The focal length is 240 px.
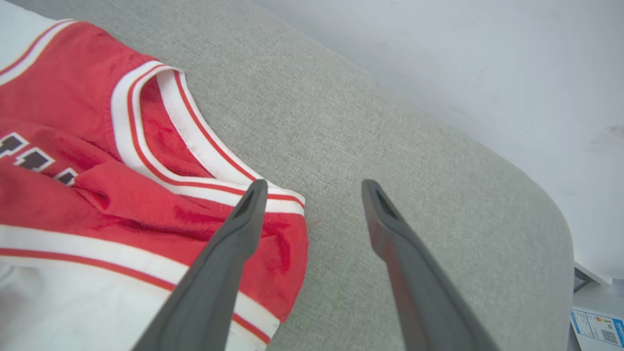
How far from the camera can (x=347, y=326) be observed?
165 millimetres

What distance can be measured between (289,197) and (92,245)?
11.1cm

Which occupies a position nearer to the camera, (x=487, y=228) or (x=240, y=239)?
(x=240, y=239)

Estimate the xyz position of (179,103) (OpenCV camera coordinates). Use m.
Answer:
(-0.102, -0.054, 0.182)

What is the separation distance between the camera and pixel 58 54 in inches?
6.34

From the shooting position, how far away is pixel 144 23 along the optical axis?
20.2cm

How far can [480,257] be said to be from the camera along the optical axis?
0.695 feet

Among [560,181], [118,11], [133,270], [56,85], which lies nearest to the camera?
[133,270]

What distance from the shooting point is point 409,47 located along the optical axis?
1.196 feet

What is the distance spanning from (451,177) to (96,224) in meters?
0.281

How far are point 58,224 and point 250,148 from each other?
0.389 ft

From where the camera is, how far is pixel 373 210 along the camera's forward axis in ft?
0.296

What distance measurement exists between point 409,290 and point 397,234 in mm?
19

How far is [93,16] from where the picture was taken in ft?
0.632

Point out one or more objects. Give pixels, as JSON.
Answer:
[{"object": "paper label", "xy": [596, 328]}]

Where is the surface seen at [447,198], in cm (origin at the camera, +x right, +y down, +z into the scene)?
(13.0, 2.4, 22.3)

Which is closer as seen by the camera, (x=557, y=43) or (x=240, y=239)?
(x=240, y=239)

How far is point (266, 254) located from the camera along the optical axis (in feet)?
0.489
